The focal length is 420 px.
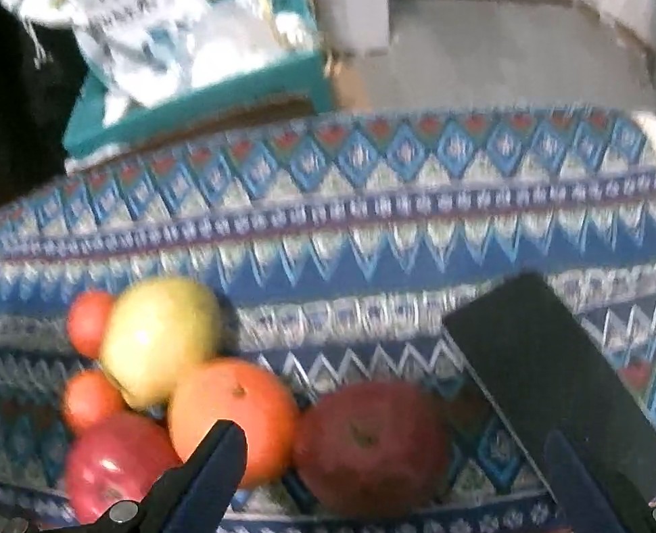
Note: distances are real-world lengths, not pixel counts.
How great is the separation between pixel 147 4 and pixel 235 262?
49.0 cm

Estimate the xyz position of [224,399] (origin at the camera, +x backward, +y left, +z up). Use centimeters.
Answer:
(-17.9, 4.8, -5.9)

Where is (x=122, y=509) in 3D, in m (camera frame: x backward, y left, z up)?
(-0.070, 0.047, -0.049)

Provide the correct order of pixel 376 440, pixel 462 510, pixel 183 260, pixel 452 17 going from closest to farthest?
pixel 376 440, pixel 462 510, pixel 183 260, pixel 452 17

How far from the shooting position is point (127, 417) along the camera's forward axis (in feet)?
0.612

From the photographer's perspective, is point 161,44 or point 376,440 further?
point 161,44

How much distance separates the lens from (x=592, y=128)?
10.68 inches

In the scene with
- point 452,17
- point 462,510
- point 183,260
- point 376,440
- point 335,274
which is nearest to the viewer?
point 376,440

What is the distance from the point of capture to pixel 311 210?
29.1 centimetres

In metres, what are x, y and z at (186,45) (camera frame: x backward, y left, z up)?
(-0.467, 0.191, 0.287)

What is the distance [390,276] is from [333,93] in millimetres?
343

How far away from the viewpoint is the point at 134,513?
0.229ft

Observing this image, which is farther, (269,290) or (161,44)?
(161,44)

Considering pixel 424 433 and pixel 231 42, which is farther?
pixel 231 42

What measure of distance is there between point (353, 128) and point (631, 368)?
0.831 feet

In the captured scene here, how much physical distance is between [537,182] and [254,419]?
0.244 m

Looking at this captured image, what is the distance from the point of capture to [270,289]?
10.64 inches

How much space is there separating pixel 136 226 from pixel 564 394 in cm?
32.2

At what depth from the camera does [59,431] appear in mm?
230

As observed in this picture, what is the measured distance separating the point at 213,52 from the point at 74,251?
1.022 ft

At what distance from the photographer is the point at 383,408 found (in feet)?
0.541

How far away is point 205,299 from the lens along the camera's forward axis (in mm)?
225

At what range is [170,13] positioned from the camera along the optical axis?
20.06 inches
